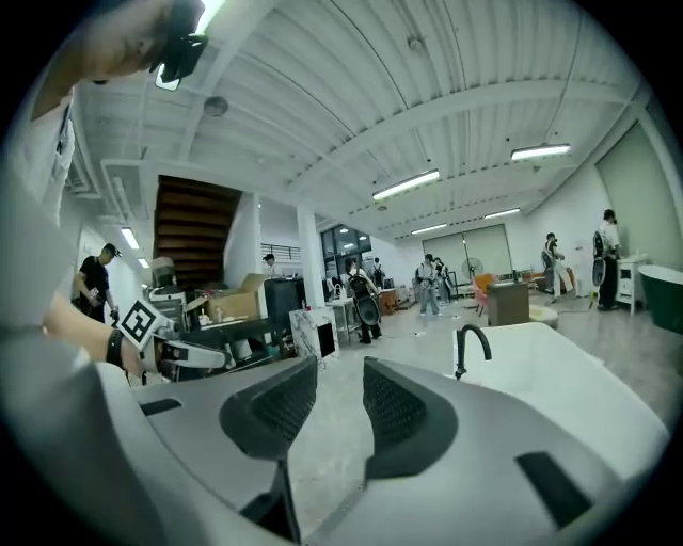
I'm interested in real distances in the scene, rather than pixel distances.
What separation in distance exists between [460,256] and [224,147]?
6251 mm

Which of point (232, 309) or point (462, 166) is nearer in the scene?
point (232, 309)

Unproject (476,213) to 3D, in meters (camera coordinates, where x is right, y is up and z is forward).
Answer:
(4.093, 1.966, 3.892)

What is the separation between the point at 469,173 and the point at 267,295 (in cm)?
438.6

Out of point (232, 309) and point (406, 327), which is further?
point (406, 327)

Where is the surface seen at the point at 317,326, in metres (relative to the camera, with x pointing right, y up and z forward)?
(-0.321, -0.632, 2.022)

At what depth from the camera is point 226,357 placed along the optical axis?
0.769 ft

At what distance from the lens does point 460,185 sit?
2769 mm

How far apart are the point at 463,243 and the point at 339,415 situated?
5698 mm

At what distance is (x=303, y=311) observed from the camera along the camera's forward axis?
2054mm

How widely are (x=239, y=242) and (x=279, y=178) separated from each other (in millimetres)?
1264

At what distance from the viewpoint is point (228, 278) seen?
9.077ft

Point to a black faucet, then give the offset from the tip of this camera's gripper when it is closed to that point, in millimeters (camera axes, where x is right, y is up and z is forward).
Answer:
(462, 349), offset (514, -248, 449)

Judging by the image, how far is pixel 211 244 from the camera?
8.138ft

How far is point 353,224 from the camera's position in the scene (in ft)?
13.65

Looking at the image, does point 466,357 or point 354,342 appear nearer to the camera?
point 466,357

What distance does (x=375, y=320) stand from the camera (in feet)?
8.87

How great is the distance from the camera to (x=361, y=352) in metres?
2.44
